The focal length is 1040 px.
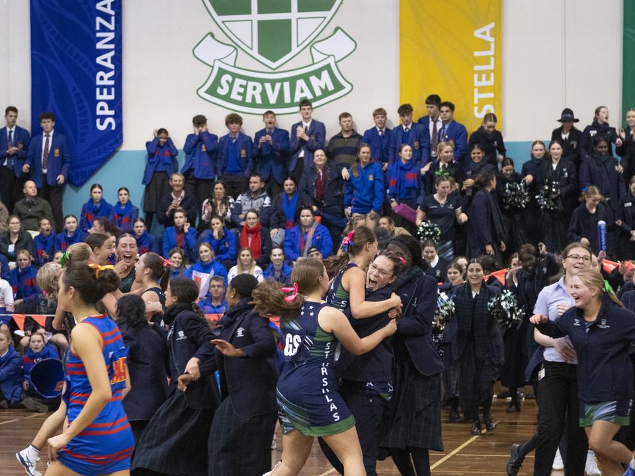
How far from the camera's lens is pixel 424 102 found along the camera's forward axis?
58.0 ft

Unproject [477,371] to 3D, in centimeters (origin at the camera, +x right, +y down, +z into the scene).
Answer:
(171, 143, 1114)

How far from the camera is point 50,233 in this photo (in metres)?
16.7

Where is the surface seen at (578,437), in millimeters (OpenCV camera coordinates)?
(1750, 1338, 7006)

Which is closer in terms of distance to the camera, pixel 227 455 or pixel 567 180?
pixel 227 455

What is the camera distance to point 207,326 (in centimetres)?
690

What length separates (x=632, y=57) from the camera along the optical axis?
1696 centimetres

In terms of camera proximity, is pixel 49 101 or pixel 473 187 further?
pixel 49 101

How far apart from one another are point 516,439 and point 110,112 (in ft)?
37.3

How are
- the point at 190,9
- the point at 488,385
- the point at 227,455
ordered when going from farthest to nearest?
the point at 190,9
the point at 488,385
the point at 227,455

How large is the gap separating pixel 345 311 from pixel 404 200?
9.74m

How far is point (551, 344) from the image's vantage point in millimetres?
6800

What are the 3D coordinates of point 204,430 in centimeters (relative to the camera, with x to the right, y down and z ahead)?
(-75, 128, 687)

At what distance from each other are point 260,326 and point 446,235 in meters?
8.67

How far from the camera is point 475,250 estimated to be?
15.1m

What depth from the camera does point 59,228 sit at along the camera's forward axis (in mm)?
18817

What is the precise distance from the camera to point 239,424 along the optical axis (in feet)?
21.4

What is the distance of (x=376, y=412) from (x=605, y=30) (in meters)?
12.5

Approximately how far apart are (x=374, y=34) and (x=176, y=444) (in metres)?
12.5

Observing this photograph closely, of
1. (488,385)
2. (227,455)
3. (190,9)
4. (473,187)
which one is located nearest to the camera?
(227,455)

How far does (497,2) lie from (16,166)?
8.92 metres

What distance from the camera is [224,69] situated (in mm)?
18785

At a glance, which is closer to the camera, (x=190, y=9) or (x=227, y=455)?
(x=227, y=455)
